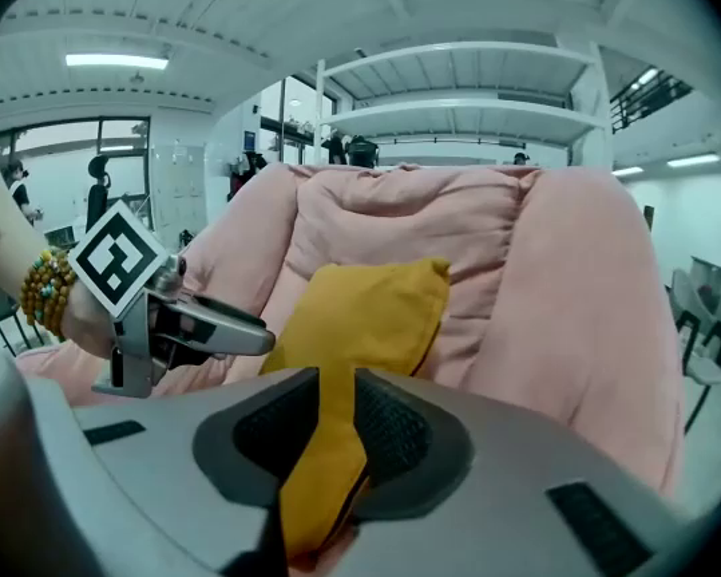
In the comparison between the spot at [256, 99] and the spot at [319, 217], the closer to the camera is the spot at [319, 217].
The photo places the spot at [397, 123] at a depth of 1.32 metres.
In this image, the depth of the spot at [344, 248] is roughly 0.30 metres.
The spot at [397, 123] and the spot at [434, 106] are 0.45 metres apart.
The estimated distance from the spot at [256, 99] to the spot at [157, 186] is 3.06 metres.
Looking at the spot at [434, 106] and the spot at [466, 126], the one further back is the spot at [466, 126].
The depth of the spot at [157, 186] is 2.14 metres.
